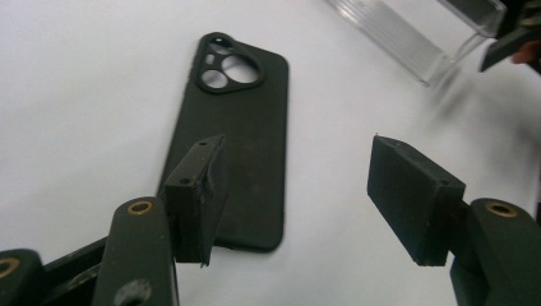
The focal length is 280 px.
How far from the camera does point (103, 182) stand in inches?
6.17

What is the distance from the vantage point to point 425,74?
0.318 meters

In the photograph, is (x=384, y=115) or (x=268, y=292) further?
(x=384, y=115)

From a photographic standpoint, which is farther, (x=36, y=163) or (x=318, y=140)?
(x=318, y=140)

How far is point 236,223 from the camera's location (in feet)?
0.534

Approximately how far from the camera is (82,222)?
0.473 feet

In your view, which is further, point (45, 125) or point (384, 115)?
point (384, 115)

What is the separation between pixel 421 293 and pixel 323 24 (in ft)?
0.872

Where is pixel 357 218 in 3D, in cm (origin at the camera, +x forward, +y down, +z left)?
(20.2, 4.8, -6.4)

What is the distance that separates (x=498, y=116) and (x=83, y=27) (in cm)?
43.8

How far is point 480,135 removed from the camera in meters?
0.304

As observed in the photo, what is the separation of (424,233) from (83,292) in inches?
3.37

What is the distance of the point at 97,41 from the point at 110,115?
64 millimetres

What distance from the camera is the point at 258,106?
0.206 metres

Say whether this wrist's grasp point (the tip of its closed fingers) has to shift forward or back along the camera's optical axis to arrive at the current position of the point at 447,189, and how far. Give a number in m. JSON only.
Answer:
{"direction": "back", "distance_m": 0.039}

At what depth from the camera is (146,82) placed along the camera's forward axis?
0.196 m

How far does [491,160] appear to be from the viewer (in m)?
0.291

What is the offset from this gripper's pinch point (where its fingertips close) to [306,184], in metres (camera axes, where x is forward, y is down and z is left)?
(0.090, 0.021, -0.016)

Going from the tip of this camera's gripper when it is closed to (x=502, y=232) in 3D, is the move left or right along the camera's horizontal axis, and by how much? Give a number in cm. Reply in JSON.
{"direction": "right", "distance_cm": 4.1}

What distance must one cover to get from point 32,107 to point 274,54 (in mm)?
175

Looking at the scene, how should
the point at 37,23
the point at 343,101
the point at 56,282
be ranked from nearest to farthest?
1. the point at 56,282
2. the point at 37,23
3. the point at 343,101

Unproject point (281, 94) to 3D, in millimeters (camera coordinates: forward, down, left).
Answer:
(218, -46, -8)

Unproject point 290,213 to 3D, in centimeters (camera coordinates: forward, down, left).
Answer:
(18.6, 4.1, -1.3)

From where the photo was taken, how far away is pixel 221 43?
0.229 m

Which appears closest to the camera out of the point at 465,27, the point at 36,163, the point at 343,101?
the point at 36,163

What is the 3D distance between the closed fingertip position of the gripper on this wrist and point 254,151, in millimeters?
79

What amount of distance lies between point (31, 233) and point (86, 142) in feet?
0.180
